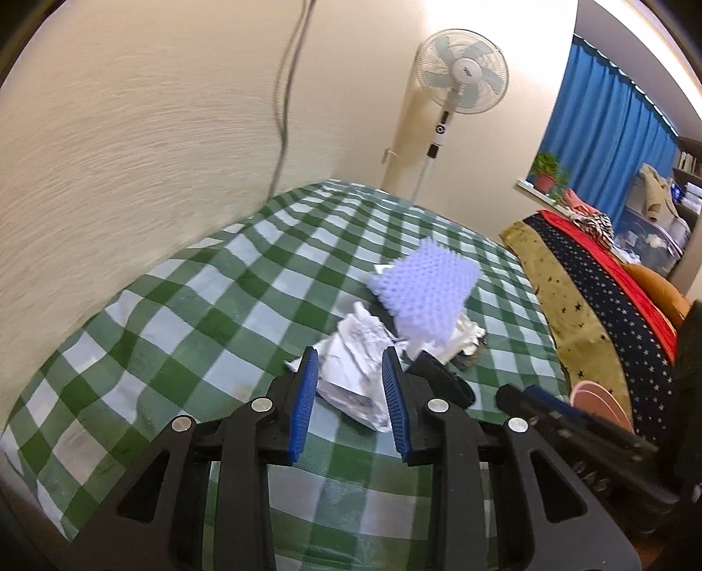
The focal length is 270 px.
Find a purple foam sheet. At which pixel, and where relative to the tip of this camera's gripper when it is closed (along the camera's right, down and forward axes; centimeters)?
(425, 294), offset (6.9, -2.8, 11.1)

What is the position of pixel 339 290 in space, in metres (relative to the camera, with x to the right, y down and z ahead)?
(-0.011, 0.004, 0.270)

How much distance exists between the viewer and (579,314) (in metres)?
0.496

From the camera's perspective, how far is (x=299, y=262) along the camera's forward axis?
28.3cm

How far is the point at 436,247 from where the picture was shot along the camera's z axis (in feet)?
1.017

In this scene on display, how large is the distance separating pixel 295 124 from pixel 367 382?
0.364 m

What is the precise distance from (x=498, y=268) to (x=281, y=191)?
417mm

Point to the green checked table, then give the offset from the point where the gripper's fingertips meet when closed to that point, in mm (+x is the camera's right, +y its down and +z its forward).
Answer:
[184,307], offset (-125, -19, 45)

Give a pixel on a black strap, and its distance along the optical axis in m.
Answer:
[438, 380], 0.178 m

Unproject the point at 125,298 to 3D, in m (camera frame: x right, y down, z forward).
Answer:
(-0.192, 0.010, 0.171)

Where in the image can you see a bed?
[614, 299]

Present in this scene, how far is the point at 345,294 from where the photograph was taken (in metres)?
0.269

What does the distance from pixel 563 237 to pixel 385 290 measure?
843mm

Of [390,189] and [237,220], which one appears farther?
[390,189]

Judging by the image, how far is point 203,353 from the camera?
16.2 cm

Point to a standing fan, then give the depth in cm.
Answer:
(461, 83), 86.9 cm

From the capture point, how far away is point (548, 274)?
2.305 feet

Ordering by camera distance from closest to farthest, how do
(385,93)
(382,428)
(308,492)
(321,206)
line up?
(308,492) < (382,428) < (321,206) < (385,93)

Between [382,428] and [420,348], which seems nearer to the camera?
[382,428]

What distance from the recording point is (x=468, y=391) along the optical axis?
0.610 feet

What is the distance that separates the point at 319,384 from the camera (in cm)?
17.7

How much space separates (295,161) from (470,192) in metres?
1.330
